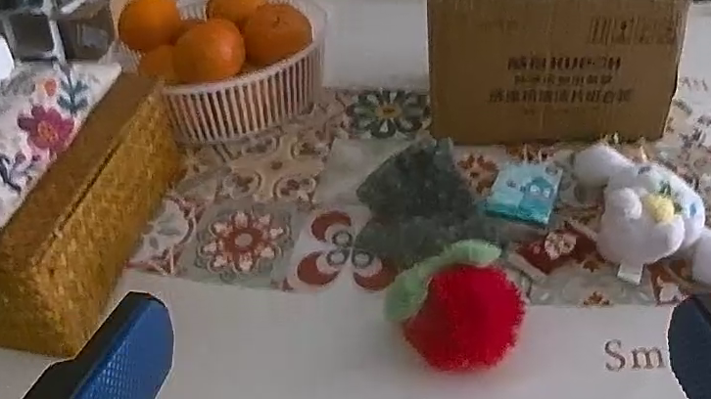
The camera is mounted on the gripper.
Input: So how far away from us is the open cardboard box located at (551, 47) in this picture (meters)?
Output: 0.508 m
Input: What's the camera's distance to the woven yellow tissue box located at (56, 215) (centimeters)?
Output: 36.5 cm
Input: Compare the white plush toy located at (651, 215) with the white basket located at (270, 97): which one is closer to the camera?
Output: The white plush toy
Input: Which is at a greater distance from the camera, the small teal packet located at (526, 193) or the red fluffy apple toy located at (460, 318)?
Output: The small teal packet
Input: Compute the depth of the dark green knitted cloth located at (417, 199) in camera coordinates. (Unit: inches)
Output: 18.6 in
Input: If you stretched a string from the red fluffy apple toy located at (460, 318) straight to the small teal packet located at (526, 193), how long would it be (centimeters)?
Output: 15.2 cm
